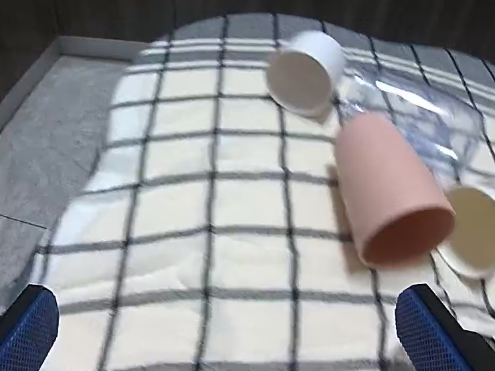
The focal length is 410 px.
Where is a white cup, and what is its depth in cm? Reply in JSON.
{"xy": [304, 72], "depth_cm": 35.7}
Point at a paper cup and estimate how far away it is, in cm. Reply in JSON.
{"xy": [493, 214], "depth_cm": 24.4}
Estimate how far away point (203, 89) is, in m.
0.41
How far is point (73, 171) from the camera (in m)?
0.96
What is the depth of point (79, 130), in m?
1.05
